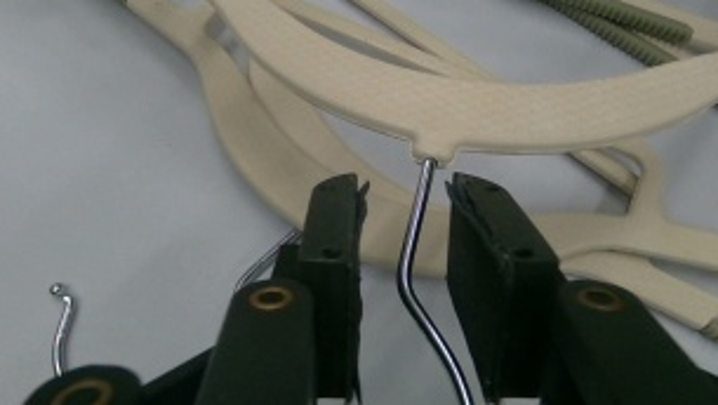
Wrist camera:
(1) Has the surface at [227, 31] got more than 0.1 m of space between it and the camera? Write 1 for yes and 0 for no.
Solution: 1
